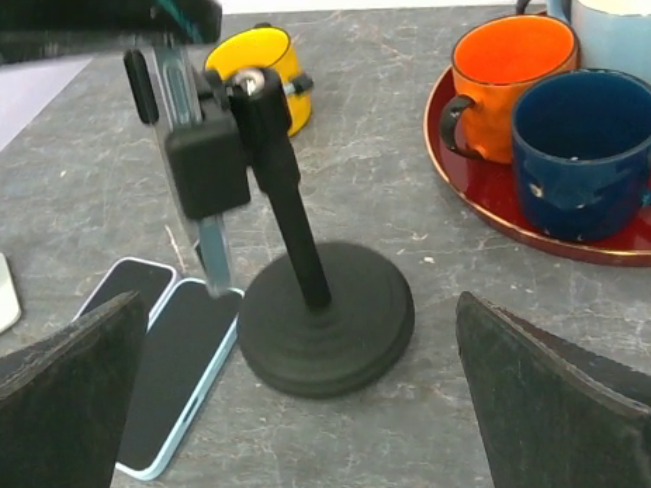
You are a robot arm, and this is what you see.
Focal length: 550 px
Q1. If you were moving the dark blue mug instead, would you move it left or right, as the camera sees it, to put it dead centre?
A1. Left.

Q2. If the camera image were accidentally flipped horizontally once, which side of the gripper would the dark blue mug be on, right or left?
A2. Left.

